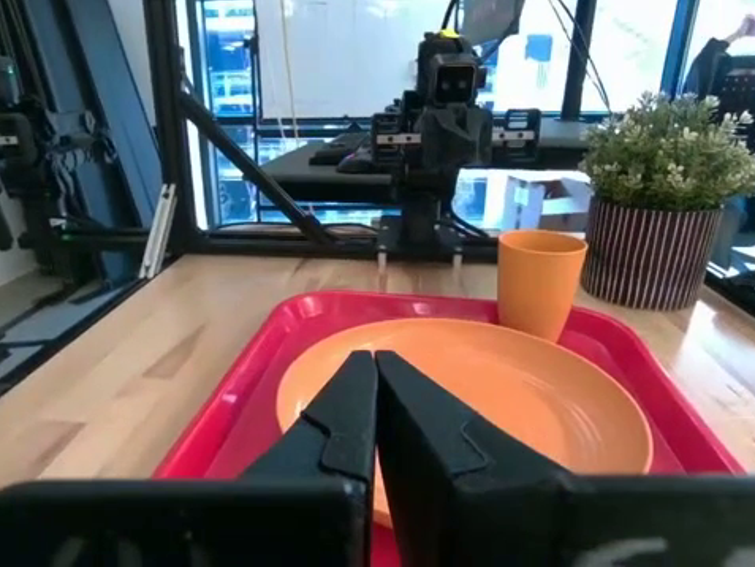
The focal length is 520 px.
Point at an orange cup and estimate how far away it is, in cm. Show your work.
Position in the image: (543, 255)
Edges: (498, 274), (575, 291)
Apparent size = sqrt((575 - 498)^2 + (291 - 274)^2) = 79 px
Actual size: about 7.0 cm
Depth = focal length * actual size / apparent size = 520 * 7.0 / 79 = 46.1 cm
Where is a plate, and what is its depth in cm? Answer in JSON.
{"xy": [546, 395], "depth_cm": 40.3}
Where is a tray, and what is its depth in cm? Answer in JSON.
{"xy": [233, 431], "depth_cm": 38.2}
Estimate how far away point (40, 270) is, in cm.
293.2
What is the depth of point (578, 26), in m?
1.392
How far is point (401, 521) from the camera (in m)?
0.081
